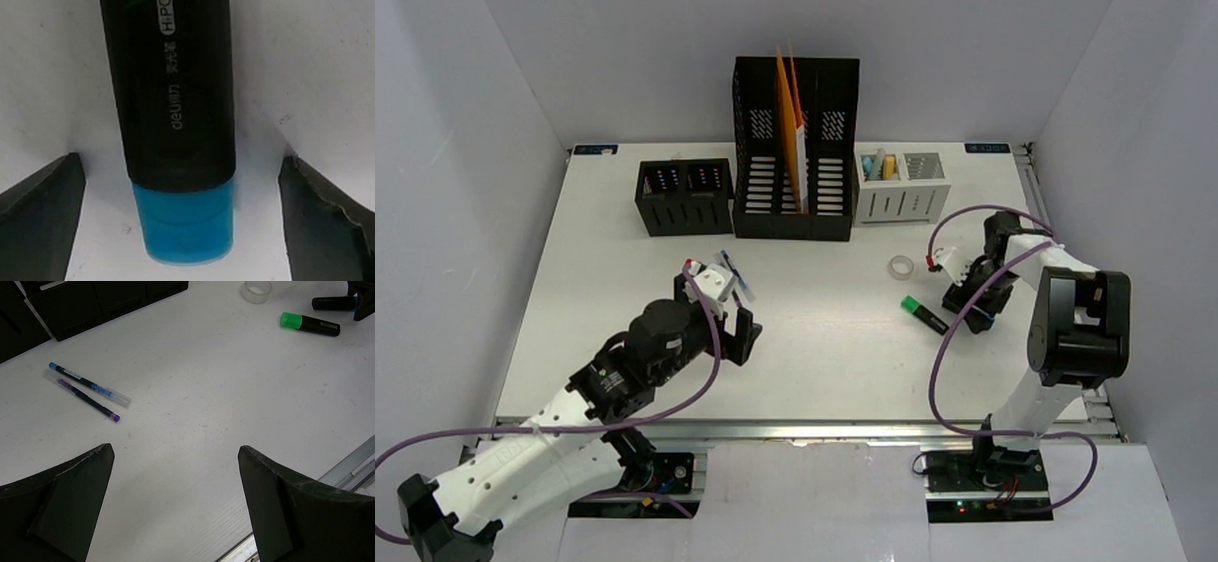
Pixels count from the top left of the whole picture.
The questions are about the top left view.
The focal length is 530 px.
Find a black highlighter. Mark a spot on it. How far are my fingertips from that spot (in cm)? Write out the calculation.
Where the fingertips would meet: pixel (180, 164), depth ≈ 14.9 cm
Black highlighter: pixel (162, 29), depth ≈ 10.3 cm
Forward = object depth - fingertip depth = 10.3 - 14.9 = -4.6 cm
Right of the fingertips ≈ -0.2 cm
Down from the fingertips ≈ -3.1 cm
Straight-line distance = √(forward² + right² + down²) = √((-4.6)² + (-0.2)² + (-3.1)²) = 5.6 cm
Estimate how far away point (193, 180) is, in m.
0.128
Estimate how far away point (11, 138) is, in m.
0.143
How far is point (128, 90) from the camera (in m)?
0.115
